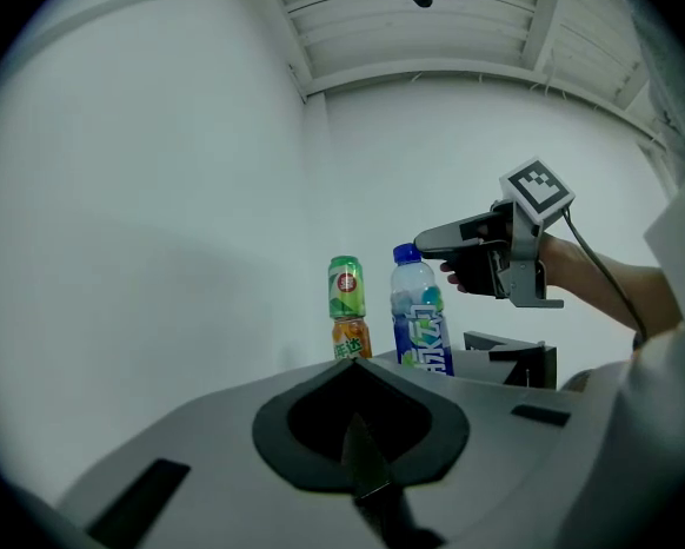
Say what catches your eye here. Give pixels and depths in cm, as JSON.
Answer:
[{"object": "orange can", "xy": [350, 338], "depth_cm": 27.3}]

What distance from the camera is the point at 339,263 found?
31.0 cm

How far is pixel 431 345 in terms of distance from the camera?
184 millimetres

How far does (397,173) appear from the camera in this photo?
0.776 metres

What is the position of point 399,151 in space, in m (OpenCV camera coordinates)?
(0.299, -0.652, 0.795)

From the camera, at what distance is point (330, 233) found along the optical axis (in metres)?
0.746

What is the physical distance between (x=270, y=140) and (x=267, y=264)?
0.482 m

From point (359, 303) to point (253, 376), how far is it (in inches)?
11.73

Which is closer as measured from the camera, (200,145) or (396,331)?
(396,331)

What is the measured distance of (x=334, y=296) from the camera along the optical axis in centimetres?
29.5

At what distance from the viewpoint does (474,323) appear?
0.597m

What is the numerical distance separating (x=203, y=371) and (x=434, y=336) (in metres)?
0.362

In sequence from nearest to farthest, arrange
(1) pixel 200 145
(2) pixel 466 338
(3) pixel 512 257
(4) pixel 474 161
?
(3) pixel 512 257 → (1) pixel 200 145 → (2) pixel 466 338 → (4) pixel 474 161

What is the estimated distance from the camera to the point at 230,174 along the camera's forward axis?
363mm

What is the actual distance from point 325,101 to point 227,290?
149.0cm

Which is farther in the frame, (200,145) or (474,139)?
(474,139)

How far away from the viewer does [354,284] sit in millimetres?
296

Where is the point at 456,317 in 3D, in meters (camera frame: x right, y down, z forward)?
(0.446, 0.174, 0.621)
